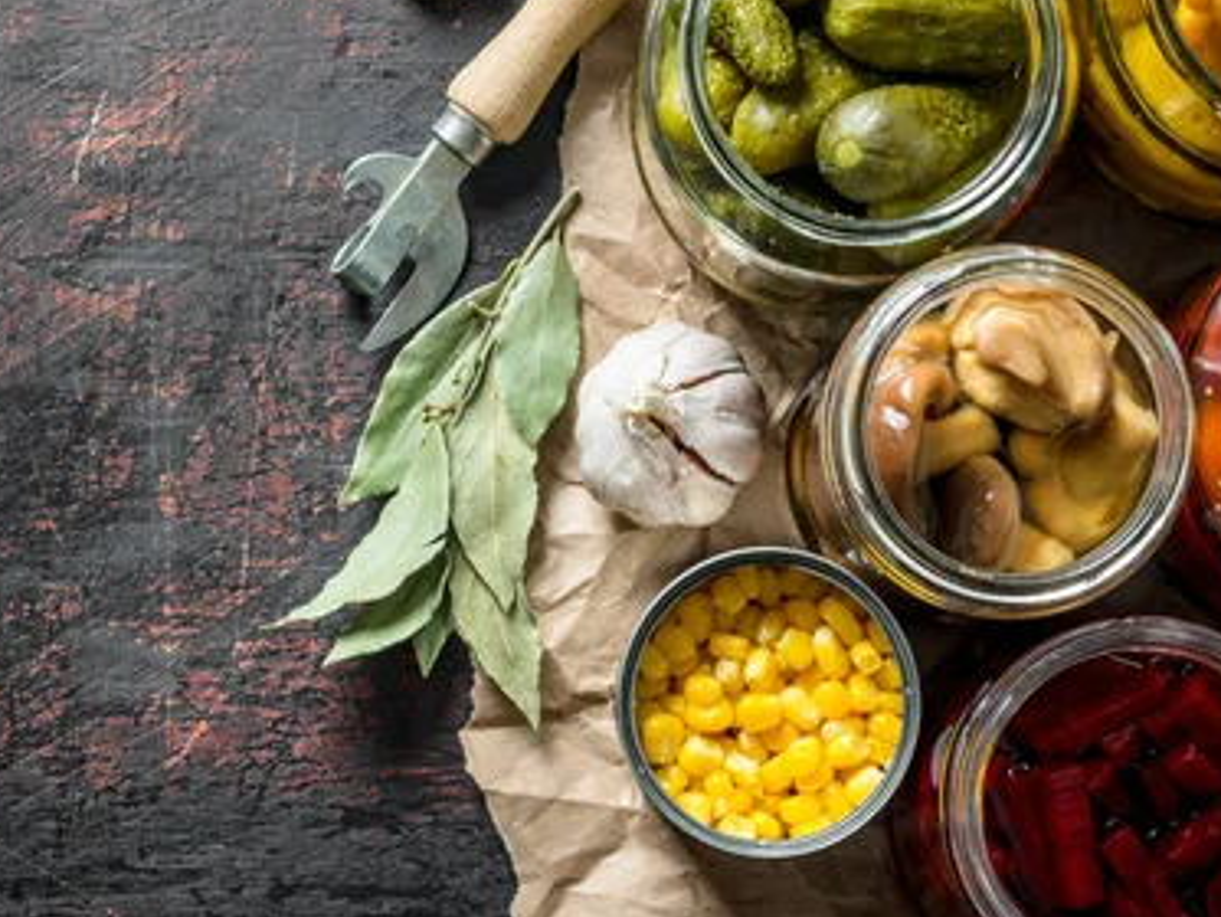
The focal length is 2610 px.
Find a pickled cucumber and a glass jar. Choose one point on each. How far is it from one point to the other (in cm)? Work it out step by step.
Pickled cucumber: at (928, 24), depth ≈ 58.2 cm
Glass jar: at (793, 224), depth ≈ 58.3 cm
Difference in the image plane ≈ 5.3 cm
Depth difference = 58.3 − 58.2 = 0.1 cm
Total distance = √(difference in the image plane² + depth difference²) = √(5.3² + 0.1²) = 5.3 cm
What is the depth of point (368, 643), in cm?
66.0
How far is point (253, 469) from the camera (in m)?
0.679
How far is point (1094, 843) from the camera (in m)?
0.598
